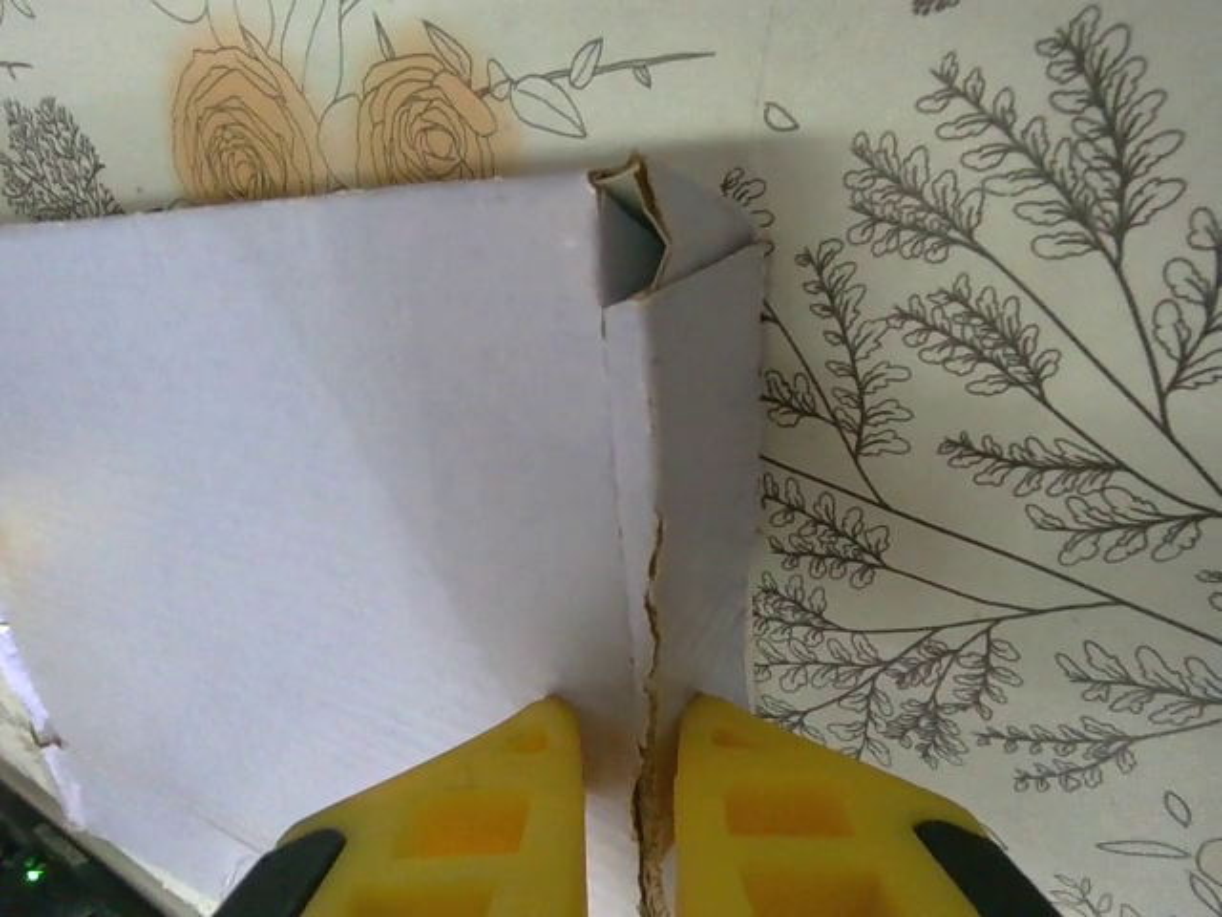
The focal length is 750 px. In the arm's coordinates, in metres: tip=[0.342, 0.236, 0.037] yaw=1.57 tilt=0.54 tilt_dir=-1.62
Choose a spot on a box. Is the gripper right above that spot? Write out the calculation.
Box: at (375, 469)
Going straight down, the gripper lands at: (626, 742)
Error right in the image ≈ -0.035 m
Error up in the image ≈ 0.031 m
Image right, in the arm's axes = (cos(yaw), sin(yaw)) = (cos(1.57), sin(1.57)) = (0.001, 1.000)
Image up, in the arm's axes = (-sin(yaw), cos(yaw)) = (-1.000, 0.001)
Move = error right × image right + error up × image up = -0.035 × (0.001, 1.000) + 0.031 × (-1.000, 0.001) = (-0.031, -0.035) m
New position = tip + move = (0.342, 0.236) + (-0.031, -0.035) = (0.311, 0.201) m
Distance to move = √((-0.031)² + (-0.035)²) = 0.047 m
Lined up (within 0.02 m)? 0.047 ≥ 0.02, so no
